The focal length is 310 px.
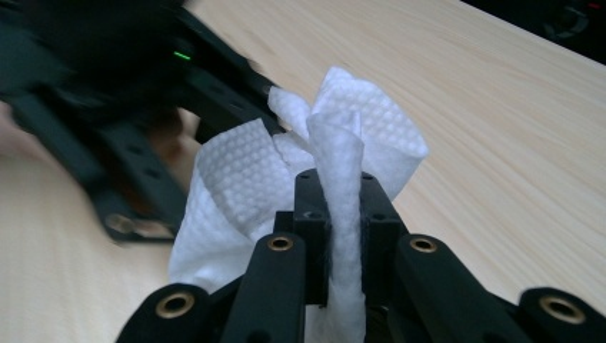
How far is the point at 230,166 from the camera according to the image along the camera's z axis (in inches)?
3.87

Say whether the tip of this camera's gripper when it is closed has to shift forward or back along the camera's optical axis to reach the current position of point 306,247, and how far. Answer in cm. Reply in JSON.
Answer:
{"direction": "back", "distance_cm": 3.7}

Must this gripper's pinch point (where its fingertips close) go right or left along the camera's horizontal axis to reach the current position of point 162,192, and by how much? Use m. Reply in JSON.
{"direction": "left", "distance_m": 0.056}

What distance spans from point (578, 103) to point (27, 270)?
1.443 feet

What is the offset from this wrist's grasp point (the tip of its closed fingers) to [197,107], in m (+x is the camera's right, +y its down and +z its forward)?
(-0.054, -0.036, 0.021)

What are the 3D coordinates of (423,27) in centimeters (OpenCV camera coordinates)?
(15.0, -17.8, 37.9)

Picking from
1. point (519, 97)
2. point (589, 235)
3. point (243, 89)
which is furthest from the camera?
point (519, 97)

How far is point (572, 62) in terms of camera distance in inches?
13.40

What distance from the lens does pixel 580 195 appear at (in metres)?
0.216

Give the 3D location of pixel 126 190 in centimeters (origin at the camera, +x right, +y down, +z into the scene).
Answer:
(-6.0, 0.6, 10.6)

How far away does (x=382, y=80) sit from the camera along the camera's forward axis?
11.74 inches

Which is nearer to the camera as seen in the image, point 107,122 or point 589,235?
point 107,122

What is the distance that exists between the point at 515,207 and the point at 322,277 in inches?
7.47

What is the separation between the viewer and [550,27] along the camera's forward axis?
1290mm

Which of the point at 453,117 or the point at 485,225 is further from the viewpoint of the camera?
the point at 453,117

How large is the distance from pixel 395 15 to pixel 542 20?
1.269 m

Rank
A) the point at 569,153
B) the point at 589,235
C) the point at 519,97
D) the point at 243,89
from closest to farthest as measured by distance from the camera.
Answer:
the point at 243,89 → the point at 589,235 → the point at 569,153 → the point at 519,97

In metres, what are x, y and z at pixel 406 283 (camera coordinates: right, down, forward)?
(0.021, 0.022, 0.062)

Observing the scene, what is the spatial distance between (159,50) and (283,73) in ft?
0.618

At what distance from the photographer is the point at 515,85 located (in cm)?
30.4

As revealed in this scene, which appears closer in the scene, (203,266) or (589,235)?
(203,266)

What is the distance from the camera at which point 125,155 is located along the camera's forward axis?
103 millimetres

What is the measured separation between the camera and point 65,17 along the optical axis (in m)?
0.083

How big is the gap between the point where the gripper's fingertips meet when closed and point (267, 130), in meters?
0.032

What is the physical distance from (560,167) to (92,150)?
11.68 inches

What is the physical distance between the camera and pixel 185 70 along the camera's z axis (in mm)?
124

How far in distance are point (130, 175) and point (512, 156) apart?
0.847 feet
